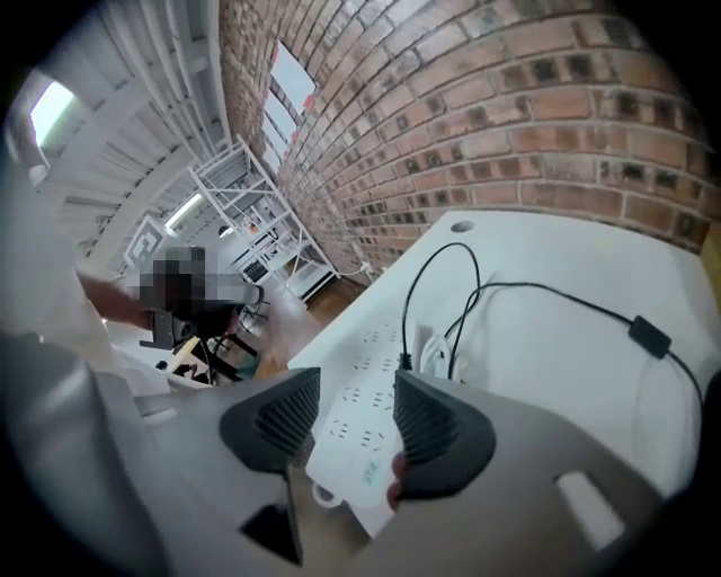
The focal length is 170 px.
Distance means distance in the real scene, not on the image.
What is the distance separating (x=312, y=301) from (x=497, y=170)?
7.016ft

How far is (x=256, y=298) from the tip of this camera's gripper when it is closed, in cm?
14.7

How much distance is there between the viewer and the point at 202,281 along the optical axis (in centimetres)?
14.8

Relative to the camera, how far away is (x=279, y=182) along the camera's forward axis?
1405 mm

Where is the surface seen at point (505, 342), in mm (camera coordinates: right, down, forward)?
(177, 66, 163)

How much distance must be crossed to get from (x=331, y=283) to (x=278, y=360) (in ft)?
3.72

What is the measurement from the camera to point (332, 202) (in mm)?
984

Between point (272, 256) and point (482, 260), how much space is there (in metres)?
3.16

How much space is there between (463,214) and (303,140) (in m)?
0.86

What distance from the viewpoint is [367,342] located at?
274 mm

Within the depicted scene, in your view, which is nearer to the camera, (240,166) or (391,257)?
(391,257)

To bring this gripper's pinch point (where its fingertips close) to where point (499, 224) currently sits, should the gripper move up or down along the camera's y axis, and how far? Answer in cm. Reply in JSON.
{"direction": "up", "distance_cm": 19.6}

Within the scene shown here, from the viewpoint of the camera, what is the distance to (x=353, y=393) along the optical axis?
0.710 ft

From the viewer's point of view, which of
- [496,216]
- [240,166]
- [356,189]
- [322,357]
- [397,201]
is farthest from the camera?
[240,166]

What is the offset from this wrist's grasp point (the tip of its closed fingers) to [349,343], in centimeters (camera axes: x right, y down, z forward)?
(-1.0, 4.6, 18.7)

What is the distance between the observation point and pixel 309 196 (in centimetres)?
117.8

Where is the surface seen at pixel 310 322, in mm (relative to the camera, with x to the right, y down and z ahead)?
(-548, 399, 1838)

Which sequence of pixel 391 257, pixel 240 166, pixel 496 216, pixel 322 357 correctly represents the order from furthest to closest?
1. pixel 240 166
2. pixel 391 257
3. pixel 496 216
4. pixel 322 357

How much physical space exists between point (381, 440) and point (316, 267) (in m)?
2.43

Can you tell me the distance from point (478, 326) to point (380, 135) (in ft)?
1.93

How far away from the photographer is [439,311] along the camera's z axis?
0.25 metres

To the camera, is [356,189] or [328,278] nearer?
[356,189]

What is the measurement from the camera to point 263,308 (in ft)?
9.84

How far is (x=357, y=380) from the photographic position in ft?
0.75

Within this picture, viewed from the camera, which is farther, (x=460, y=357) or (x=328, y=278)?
(x=328, y=278)

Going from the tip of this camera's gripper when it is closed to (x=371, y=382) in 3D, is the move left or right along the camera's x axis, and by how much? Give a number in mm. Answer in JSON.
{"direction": "right", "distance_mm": 24}

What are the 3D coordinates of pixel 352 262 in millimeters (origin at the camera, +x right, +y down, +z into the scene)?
(-65, -228, 1504)
